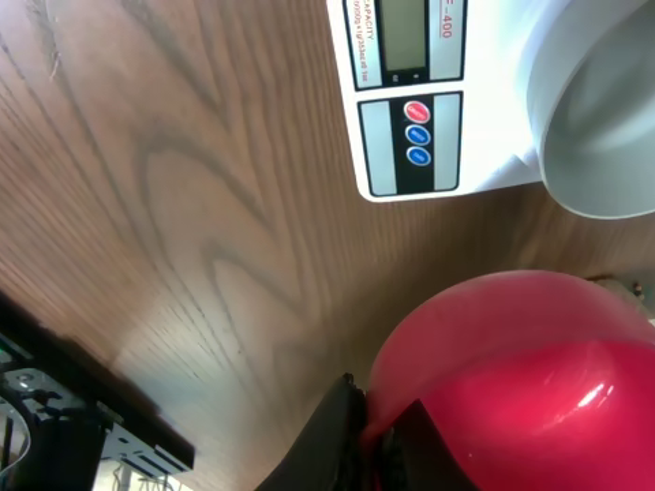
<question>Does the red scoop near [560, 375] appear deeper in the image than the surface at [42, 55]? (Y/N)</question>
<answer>N</answer>
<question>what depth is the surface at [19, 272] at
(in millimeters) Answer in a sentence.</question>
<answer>The surface at [19, 272] is at a depth of 325 millimeters.</answer>
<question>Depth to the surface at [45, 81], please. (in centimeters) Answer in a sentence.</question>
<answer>The surface at [45, 81] sits 23.0 centimeters from the camera.</answer>
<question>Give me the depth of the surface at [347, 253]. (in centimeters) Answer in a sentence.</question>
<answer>The range from the camera to the surface at [347, 253] is 33.7 centimeters.</answer>
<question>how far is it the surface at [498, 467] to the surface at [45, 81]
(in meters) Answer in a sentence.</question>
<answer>The vector from the surface at [498, 467] to the surface at [45, 81] has a length of 0.257 meters.</answer>
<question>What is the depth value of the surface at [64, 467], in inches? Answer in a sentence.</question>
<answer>The z-distance from the camera to the surface at [64, 467] is 15.8 inches.</answer>
